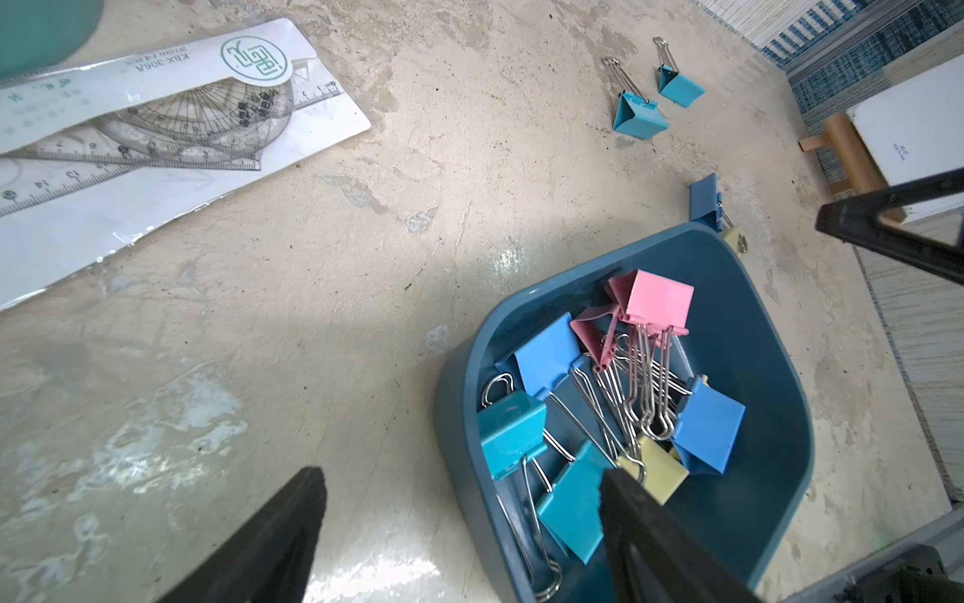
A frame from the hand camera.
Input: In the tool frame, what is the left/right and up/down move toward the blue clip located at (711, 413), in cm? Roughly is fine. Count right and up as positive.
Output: [15, -7]
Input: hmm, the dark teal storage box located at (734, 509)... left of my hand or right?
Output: right
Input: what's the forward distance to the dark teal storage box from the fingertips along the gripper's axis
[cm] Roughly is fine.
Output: 6
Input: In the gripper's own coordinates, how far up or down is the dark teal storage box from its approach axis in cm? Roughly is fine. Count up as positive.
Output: -11
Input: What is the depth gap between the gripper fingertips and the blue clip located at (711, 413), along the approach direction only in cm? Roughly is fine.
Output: 10
